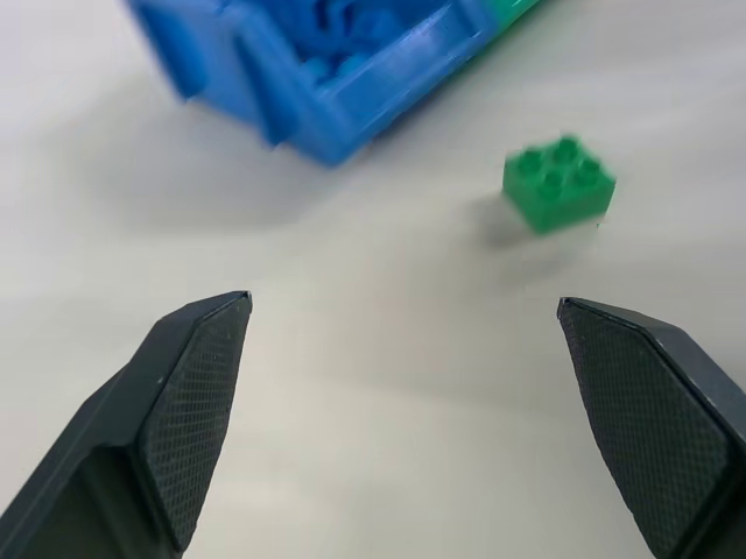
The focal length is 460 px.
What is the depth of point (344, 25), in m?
0.257
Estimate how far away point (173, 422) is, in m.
0.064
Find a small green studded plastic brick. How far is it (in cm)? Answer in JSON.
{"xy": [561, 185], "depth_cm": 17.8}
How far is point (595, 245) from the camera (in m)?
0.177
